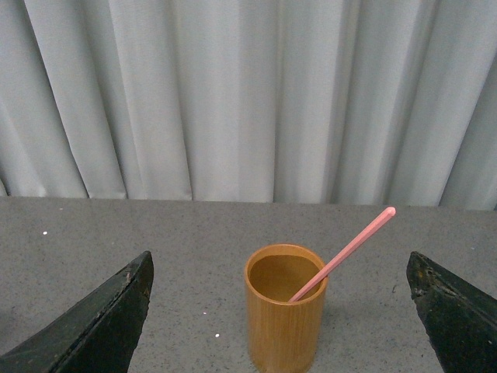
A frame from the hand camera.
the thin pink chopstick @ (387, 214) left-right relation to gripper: right
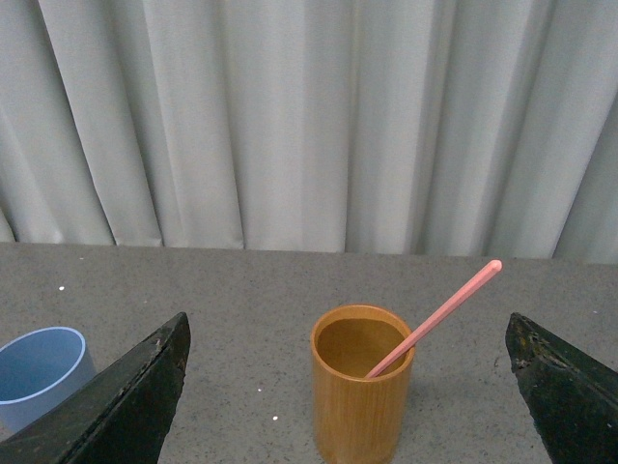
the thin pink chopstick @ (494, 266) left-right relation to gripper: right
